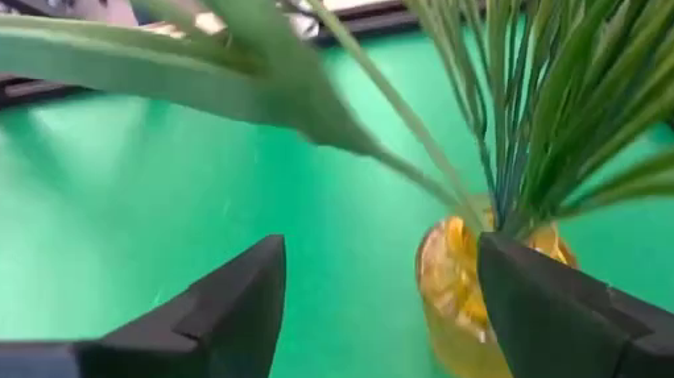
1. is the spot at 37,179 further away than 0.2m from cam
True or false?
True.
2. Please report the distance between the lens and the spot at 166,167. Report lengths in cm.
41.4cm.
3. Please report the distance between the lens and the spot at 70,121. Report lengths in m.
0.509m.
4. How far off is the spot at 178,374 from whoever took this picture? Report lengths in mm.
53mm.
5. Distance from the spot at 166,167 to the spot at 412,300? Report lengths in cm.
27.1cm.
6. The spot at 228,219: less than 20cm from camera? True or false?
False.
